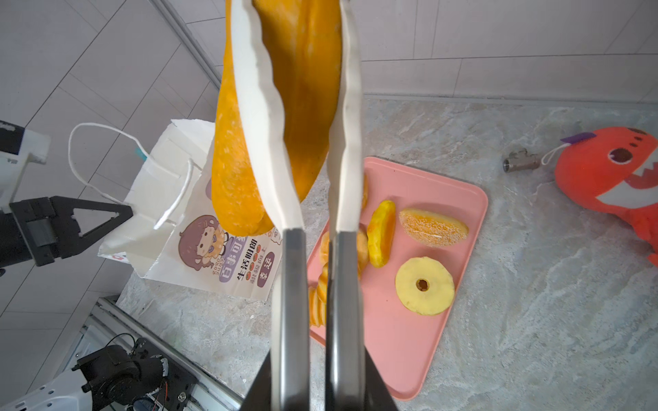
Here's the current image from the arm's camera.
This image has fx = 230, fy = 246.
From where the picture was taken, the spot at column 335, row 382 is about 6.0cm away.
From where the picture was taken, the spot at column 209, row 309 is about 53.9cm away.
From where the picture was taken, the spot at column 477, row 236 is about 42.0cm away.
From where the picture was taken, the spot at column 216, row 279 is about 35.6cm away.
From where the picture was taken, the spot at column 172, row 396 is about 48.0cm away.
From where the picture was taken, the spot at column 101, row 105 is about 57.2cm away.
